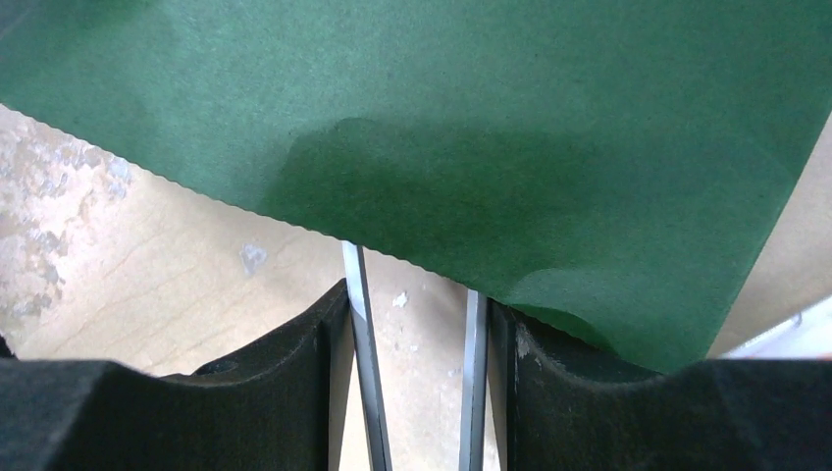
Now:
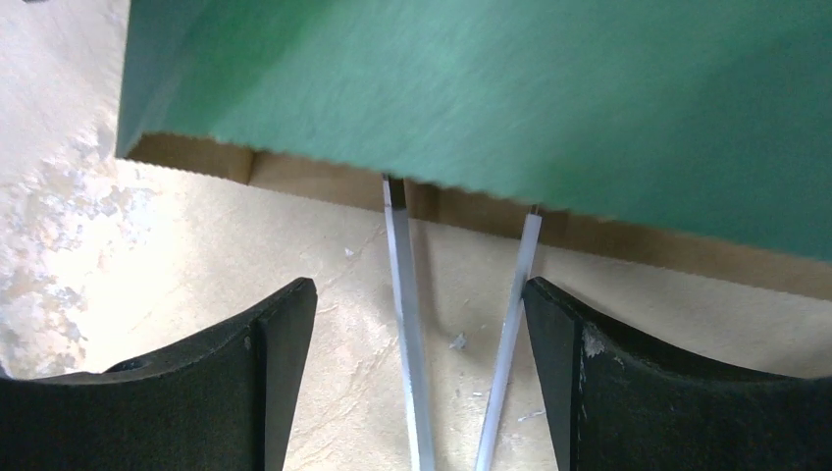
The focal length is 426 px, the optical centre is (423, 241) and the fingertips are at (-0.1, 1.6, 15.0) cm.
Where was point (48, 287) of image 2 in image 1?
[31, 230]
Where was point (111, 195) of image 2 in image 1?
[95, 148]
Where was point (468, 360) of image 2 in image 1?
[407, 317]
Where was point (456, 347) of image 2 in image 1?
[398, 305]
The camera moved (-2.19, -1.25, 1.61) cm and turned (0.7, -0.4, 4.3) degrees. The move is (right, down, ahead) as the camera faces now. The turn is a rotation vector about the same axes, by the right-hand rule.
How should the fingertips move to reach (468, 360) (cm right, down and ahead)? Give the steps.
In image 1: (407, 317)
Lens distortion: small
Corrected for the turn = (407, 317) rotated by (-0.7, 0.4, -4.3) degrees = (416, 323)
Shift in x = 416 − 468 = -52 px
Pixels from centre = 416 − 423 = -7 px
Depth = (focal length × move right − pixels from centre × move ahead) / shift = (426 × (-2.19) − (-7) × 1.61) / (-52) = (-932.94 − (-11.27)) / (-52) = -921.67 / (-52) = 17.7 cm
Right of the camera = (x − centre x) × depth / focal length = (468 − 423) × 17.7 / 426 = 1.9 cm
Down from the camera = (y − centre y) × depth / focal length = (360 − 241) × 17.7 / 426 = 4.9 cm
From the fingertips = (right, down, depth) − fingertips = (1.9, 4.9, 17.7) − (-0.1, 1.6, 15.0) = (2.0, 3.3, 2.7) cm
Between the fingers? no
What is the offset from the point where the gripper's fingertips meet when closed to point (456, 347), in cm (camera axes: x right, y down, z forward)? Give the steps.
In image 1: (398, 305)
Lens distortion: small
Corrected for the turn = (398, 305) rotated by (-0.7, 0.4, -4.3) degrees = (406, 312)
Shift in x = 406 − 456 = -50 px
Pixels from centre = 406 − 423 = -17 px
Depth = (focal length × move right − pixels from centre × move ahead) / shift = (426 × (-2.19) − (-17) × 1.61) / (-50) = (-932.94 − (-27.37)) / (-50) = -905.57 / (-50) = 18.1 cm
Right of the camera = (x − centre x) × depth / focal length = (456 − 423) × 18.1 / 426 = 1.4 cm
Down from the camera = (y − centre y) × depth / focal length = (347 − 241) × 18.1 / 426 = 4.5 cm
From the fingertips = (right, down, depth) − fingertips = (1.4, 4.5, 18.1) − (-0.1, 1.6, 15.0) = (1.5, 2.9, 3.1) cm
Between the fingers? no
